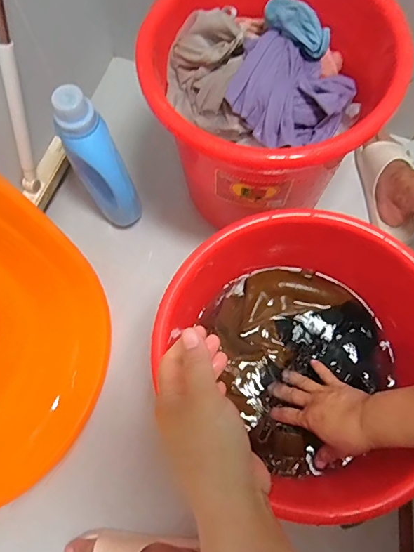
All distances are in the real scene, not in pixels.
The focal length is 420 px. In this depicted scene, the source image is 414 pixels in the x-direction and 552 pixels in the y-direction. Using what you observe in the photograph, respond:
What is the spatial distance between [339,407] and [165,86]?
0.502 m

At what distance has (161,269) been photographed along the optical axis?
0.858m

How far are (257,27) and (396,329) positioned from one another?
1.632ft

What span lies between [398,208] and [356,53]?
28.4 cm

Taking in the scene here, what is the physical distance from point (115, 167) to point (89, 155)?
46mm

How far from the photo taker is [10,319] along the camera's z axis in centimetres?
69.6

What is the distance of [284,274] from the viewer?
0.622 metres

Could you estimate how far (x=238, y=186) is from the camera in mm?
632

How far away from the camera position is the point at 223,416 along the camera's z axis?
267mm

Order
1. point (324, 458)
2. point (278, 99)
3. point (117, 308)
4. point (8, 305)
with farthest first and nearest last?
point (117, 308) > point (8, 305) > point (278, 99) > point (324, 458)

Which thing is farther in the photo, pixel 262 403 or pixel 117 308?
pixel 117 308

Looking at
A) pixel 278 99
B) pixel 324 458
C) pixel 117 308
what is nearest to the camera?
pixel 324 458

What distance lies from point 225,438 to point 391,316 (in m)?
0.417

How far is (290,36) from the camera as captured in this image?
63.5cm

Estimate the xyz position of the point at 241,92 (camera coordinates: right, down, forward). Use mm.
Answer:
(50, -267, 622)

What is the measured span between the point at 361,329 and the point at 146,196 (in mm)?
479

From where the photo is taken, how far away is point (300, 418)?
20.28 inches

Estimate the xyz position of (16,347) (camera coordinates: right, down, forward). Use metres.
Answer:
(-0.319, 0.120, 0.696)

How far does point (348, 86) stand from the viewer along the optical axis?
639 millimetres

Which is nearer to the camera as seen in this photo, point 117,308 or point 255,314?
point 255,314

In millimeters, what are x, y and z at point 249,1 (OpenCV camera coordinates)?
(66, -429, 670)

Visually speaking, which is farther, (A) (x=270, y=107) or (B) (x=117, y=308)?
(B) (x=117, y=308)

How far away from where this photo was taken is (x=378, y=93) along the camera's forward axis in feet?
2.068
